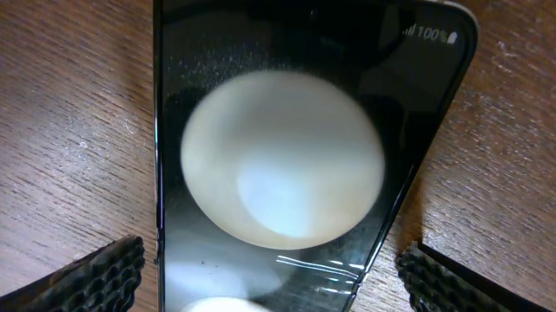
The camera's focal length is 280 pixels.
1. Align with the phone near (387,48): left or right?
right
